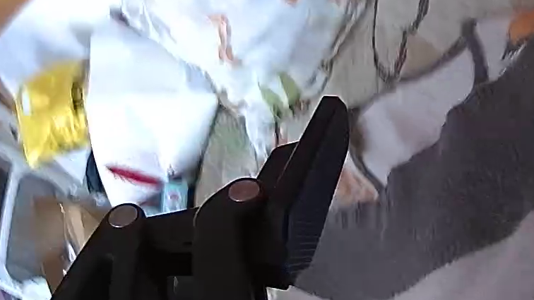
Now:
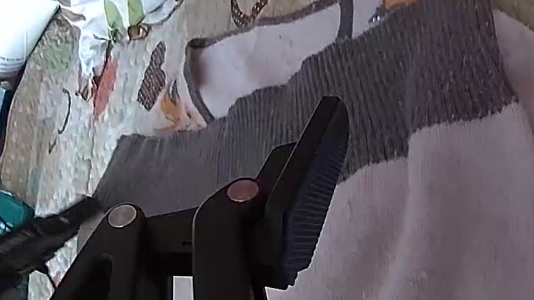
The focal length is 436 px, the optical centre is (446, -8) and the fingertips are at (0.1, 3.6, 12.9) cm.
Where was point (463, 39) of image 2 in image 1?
out of view
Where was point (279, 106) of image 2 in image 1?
[434, 165]
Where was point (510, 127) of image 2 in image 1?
out of view
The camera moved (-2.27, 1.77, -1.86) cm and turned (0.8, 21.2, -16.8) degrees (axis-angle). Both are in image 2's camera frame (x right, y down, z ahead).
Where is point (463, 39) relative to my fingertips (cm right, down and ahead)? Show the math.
In image 1: out of view, so can't triangulate
Estimated depth ≈ 18.7 cm
Right of the camera = (x - centre x) × depth / focal length = (463 - 446) × 18.7 / 436 = 0.7 cm
Down from the camera = (y - centre y) × depth / focal length = (39 - (-8)) × 18.7 / 436 = 2.0 cm
Offset = (right, down, depth) - fingertips = (0.7, 2.0, 18.7) - (0.1, 3.6, 12.9) = (0.6, -1.6, 5.8) cm
Between the fingers? no
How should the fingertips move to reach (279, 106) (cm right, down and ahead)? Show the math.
In image 1: (434, 165)
Lens distortion: too large to triangulate
Estimated depth ≈ 22.3 cm
Right of the camera ≈ -9.2 cm
Down from the camera ≈ 6.4 cm
Offset = (right, down, depth) - fingertips = (-9.2, 6.4, 22.3) - (0.1, 3.6, 12.9) = (-9.3, 2.8, 9.4) cm
Between the fingers? no
